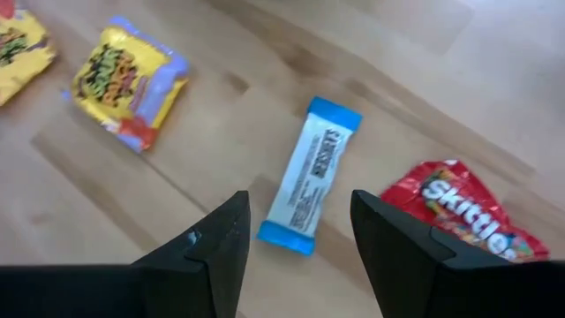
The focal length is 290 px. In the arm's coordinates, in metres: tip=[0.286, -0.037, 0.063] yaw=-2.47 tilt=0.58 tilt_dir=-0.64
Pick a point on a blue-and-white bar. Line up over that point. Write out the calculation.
Blue-and-white bar: pixel (309, 177)
Where the gripper would land: (316, 209)
Error right in the picture ≈ -0.004 m
Error up in the picture ≈ 0.017 m
Picture right, in the arm's axes = (cos(yaw), sin(yaw)) = (cos(-2.47), sin(-2.47)) = (-0.783, -0.622)
Picture up, in the arm's axes = (-sin(yaw), cos(yaw)) = (0.622, -0.783)
Move = error right * picture right + error up * picture up = -0.004 * (-0.783, -0.622) + 0.017 * (0.622, -0.783) = (0.014, -0.011) m
Target = tip + move = (0.286, -0.037) + (0.014, -0.011) = (0.300, -0.048) m
Length of the move = sqrt(0.014^2 + (-0.011)^2) = 0.018 m
Lined up before moving (within 0.02 m)? 0.018 < 0.02, so yes
